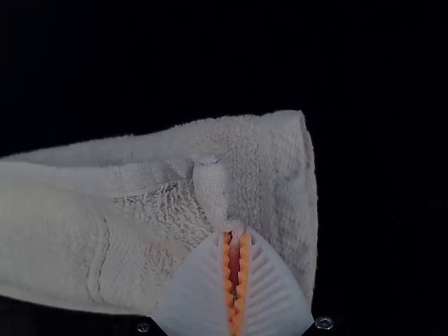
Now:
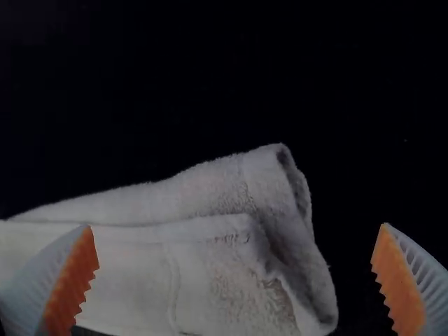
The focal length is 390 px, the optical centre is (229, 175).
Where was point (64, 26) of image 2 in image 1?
out of view
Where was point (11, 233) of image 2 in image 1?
out of view
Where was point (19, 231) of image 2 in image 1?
out of view
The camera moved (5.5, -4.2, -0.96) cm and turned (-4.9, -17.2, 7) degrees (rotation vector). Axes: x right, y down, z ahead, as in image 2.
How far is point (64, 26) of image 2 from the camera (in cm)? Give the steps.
In image 1: out of view, so can't triangulate
Depth: about 35.8 cm
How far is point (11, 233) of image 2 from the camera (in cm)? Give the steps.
In image 1: out of view, so can't triangulate
Depth: about 35.2 cm
